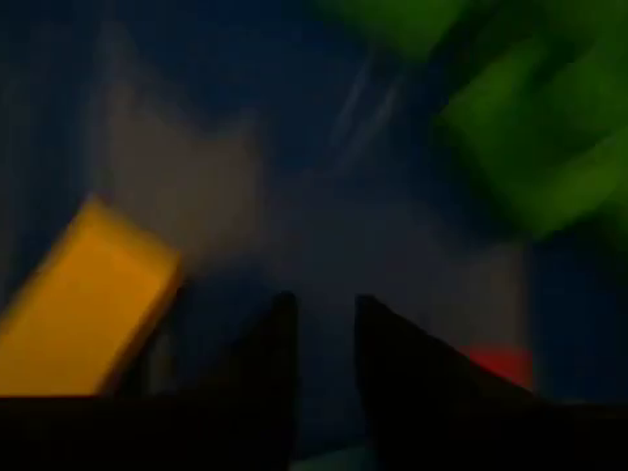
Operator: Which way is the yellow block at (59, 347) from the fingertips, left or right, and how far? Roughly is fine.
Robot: Left: 6 centimetres
